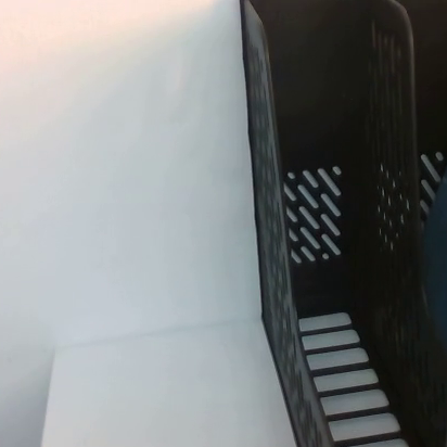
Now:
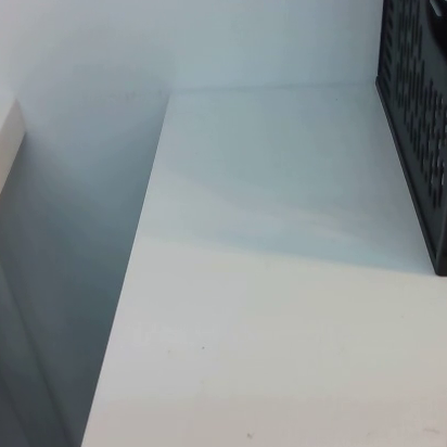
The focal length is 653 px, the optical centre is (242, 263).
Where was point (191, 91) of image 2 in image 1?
[77, 344]
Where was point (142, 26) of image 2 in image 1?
[19, 295]
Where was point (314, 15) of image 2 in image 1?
[193, 269]
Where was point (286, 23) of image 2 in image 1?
[167, 278]
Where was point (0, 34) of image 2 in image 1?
out of view
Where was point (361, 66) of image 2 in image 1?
[246, 305]
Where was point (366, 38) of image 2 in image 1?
[246, 283]
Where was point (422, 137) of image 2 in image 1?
[309, 441]
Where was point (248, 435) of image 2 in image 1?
out of view
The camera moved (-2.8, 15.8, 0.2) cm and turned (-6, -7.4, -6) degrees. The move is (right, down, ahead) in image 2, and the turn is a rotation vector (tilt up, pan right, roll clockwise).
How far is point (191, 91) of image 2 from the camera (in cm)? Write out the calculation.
Same point in image 1: (77, 344)
Lens distortion: small
Corrected for the turn = (77, 344) rotated by (6, 7.4, 6) degrees = (161, 261)
Parallax in y = 261 - 91 = 170 px
Pixels from centre = 261 - 263 = -2 px
Depth = (focal length · move down - pixels from centre · move ahead) / parallax = (653 · 15.8 - (-2) · 0.2) / 170 = (10317.4 - (-0.4)) / 170 = 10317.8 / 170 = 60.7 cm
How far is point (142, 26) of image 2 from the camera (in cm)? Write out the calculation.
Same point in image 1: (19, 295)
Lens distortion: small
Corrected for the turn = (19, 295) rotated by (6, 7.4, 6) degrees = (111, 208)
Parallax in y = 208 - 26 = 182 px
Pixels from centre = 208 - 263 = -55 px
Depth = (focal length · move down - pixels from centre · move ahead) / parallax = (653 · 15.8 - (-55) · 0.2) / 182 = (10317.4 - (-11)) / 182 = 10328.4 / 182 = 56.7 cm
